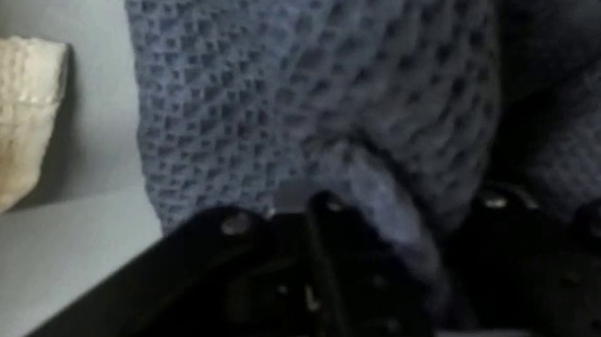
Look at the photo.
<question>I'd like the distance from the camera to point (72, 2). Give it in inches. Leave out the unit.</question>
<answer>7.0</answer>
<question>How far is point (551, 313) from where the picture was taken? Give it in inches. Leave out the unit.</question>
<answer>3.8</answer>
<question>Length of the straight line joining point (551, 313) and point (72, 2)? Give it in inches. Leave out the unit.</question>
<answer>5.2</answer>
